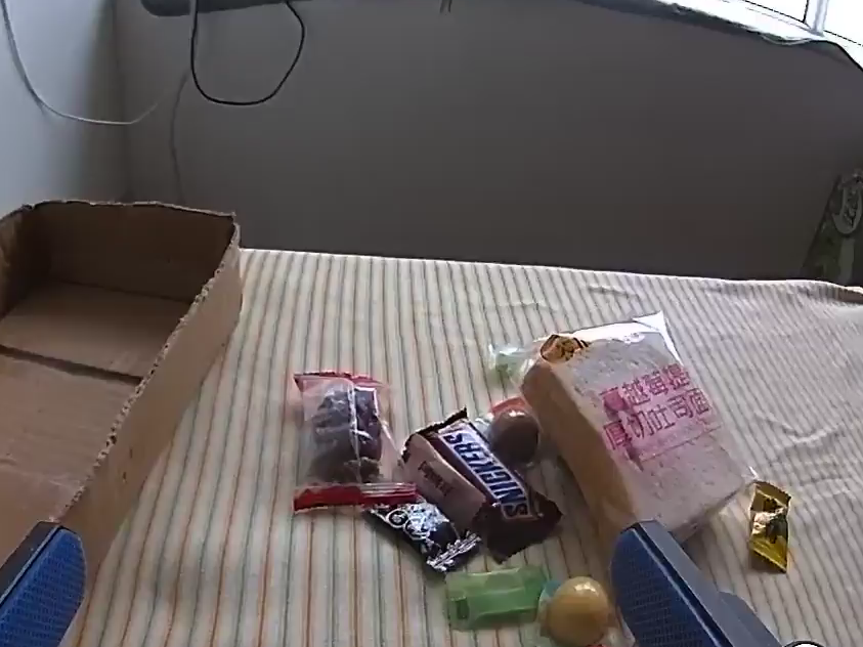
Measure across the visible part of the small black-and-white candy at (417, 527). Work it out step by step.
Real span ≈ 4.1 cm
Edges: (390, 509), (466, 562)
Span in pixels = √((466 - 390)² + (562 - 509)²) = 93 px
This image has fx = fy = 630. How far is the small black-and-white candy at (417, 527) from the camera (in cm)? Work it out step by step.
Distance = focal length · real span / span in pixels = 630 · 4.1 / 93 = 27.8 cm
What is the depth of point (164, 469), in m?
0.295
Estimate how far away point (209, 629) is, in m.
0.227
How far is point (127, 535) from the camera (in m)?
0.260
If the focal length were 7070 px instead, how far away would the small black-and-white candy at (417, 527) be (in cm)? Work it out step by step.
Distance = focal length · real span / span in pixels = 7070 · 4.1 / 93 = 311.7 cm
